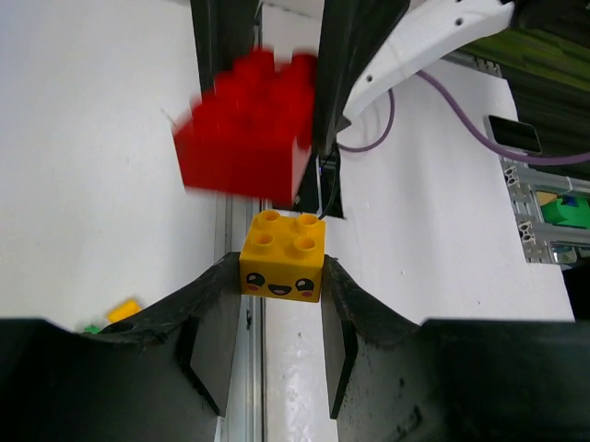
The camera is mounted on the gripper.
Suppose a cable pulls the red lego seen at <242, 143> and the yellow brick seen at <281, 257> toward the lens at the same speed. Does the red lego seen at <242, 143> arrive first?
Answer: Yes
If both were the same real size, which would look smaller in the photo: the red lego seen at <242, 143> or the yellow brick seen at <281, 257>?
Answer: The yellow brick
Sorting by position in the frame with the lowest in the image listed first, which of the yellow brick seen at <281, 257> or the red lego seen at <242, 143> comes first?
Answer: The yellow brick
